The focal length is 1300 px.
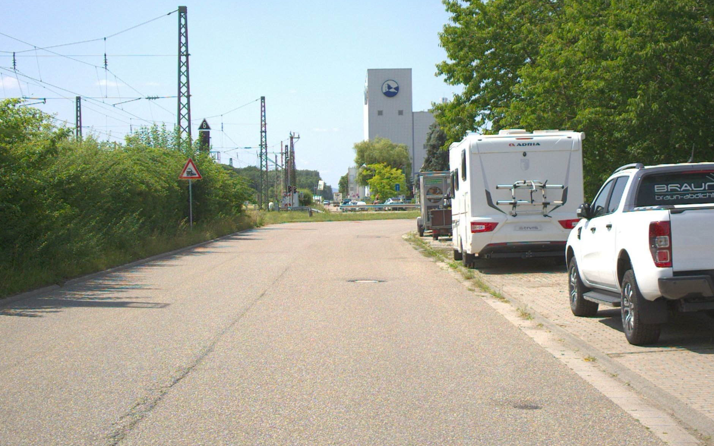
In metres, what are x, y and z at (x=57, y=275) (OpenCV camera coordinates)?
(-4.82, 0.83, 20.96)

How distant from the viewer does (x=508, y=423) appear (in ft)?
29.3

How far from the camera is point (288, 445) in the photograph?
802 cm

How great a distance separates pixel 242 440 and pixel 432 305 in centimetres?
1051

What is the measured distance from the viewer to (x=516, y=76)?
36.1m

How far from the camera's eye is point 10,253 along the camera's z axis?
19.1m

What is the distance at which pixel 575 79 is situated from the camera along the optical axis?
32.9m

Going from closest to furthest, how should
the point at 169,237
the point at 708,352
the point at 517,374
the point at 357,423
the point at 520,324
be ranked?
the point at 357,423 < the point at 517,374 < the point at 708,352 < the point at 520,324 < the point at 169,237

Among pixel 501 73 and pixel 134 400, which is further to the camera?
pixel 501 73

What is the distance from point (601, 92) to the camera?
34051 millimetres

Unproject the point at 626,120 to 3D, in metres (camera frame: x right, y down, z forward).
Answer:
(6.41, -2.42, 31.02)

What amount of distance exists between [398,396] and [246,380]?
60.5 inches

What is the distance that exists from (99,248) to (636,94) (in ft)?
44.3

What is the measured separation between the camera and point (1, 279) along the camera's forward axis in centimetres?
1867

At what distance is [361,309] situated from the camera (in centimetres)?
1790

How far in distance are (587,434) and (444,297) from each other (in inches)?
459

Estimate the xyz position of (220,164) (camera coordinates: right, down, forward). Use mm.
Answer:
(-5078, -2164, 48487)

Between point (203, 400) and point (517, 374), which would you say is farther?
point (517, 374)

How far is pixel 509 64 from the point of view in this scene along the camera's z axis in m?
35.8

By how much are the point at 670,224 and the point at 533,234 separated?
13.5 m

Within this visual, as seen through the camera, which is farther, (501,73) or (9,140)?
(501,73)

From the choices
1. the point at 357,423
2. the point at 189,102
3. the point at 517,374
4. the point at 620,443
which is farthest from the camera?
the point at 189,102

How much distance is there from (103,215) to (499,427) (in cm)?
2005
